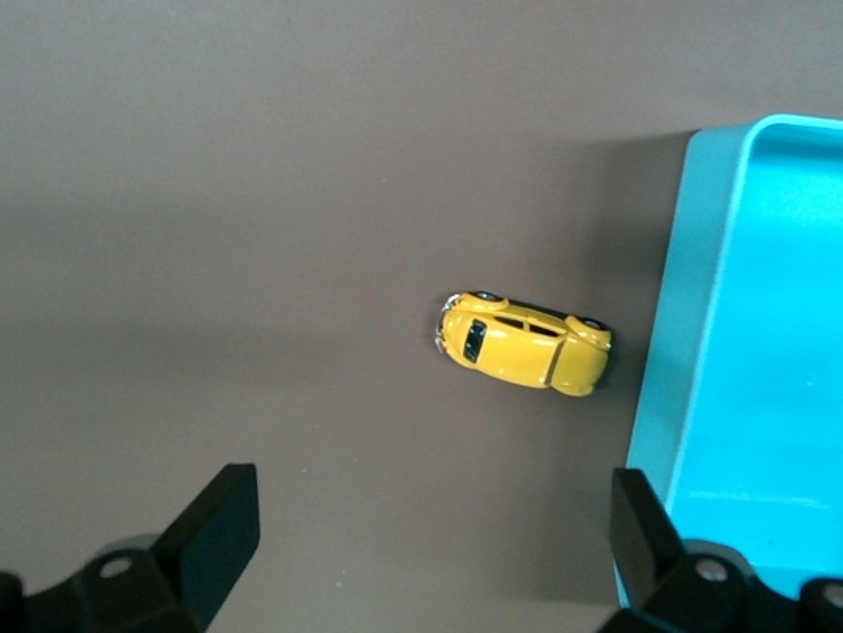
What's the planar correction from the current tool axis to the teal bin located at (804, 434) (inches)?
9.2 to the right; 3.4 down

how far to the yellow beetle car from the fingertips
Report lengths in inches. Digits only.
7.6

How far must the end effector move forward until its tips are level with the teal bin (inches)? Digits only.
9.2

